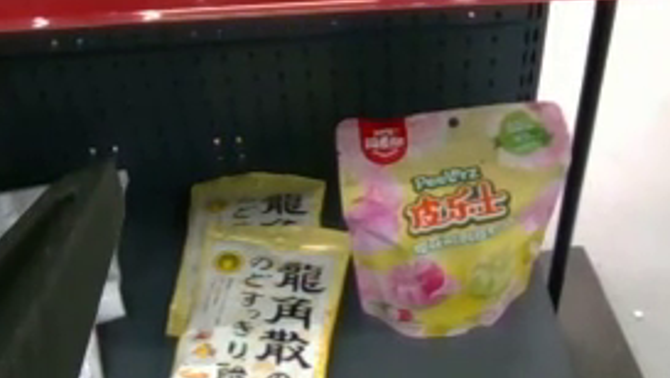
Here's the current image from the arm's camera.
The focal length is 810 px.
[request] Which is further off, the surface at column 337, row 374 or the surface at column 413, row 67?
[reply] the surface at column 413, row 67
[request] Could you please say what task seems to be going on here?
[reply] Picking or arranging bags on a shelf
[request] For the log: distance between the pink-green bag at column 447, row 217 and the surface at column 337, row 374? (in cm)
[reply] approximately 16.2 cm
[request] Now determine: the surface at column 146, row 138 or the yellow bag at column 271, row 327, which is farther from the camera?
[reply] the surface at column 146, row 138
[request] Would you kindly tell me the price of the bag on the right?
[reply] Sorry, the photo doesn't show its price.
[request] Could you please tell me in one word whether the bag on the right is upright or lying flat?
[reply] Upright
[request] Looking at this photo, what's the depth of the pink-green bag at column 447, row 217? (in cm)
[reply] approximately 61.1 cm
